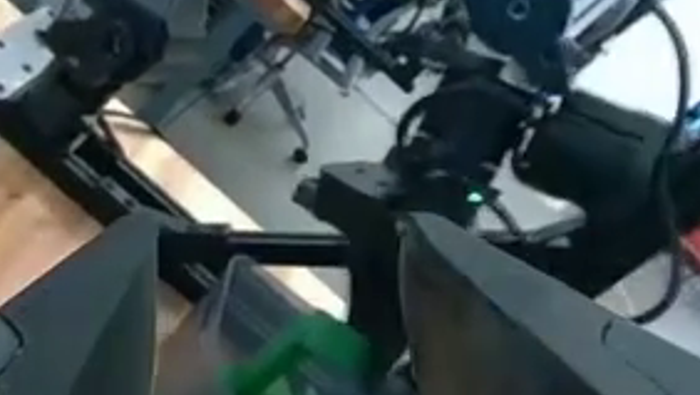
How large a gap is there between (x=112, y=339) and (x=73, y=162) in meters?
0.580

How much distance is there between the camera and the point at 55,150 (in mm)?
607

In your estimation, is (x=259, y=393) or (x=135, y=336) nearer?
(x=135, y=336)

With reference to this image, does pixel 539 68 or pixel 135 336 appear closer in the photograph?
pixel 135 336

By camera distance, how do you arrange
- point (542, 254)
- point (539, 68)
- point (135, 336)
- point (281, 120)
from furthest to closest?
point (281, 120), point (542, 254), point (539, 68), point (135, 336)

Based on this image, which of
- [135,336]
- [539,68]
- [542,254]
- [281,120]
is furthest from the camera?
[281,120]

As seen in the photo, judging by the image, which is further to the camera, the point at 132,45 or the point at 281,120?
the point at 281,120

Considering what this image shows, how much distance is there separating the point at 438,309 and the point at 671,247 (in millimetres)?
535

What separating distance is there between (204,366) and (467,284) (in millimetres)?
446

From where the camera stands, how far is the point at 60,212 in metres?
0.597

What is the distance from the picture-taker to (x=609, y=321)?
0.263ft

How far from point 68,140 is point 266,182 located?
8.053 ft

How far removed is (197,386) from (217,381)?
0.043 ft

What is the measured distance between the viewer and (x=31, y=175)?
594 millimetres

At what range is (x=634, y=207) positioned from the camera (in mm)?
587

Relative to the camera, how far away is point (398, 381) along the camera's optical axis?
632 millimetres

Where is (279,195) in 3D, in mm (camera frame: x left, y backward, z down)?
(277, -3076, -11)

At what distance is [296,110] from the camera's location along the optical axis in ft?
11.981

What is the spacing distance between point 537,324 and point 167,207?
617 mm

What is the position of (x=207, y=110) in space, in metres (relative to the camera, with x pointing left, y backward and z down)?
(0.562, -3.104, -0.339)

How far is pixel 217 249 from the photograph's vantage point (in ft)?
2.084

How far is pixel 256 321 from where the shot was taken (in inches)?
23.89

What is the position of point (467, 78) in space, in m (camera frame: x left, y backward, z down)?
(-0.074, -0.533, -0.078)
